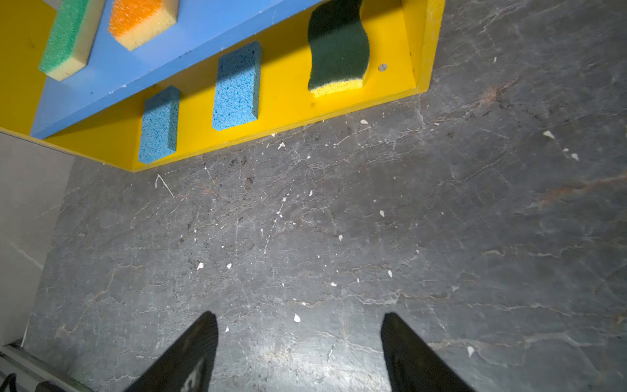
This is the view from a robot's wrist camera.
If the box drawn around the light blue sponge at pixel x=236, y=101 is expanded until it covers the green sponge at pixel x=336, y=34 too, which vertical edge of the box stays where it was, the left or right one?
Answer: Left.
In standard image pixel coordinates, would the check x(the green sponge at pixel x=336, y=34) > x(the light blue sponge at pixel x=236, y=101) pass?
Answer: Yes.
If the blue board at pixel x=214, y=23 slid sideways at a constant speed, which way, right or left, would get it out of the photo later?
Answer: Right.
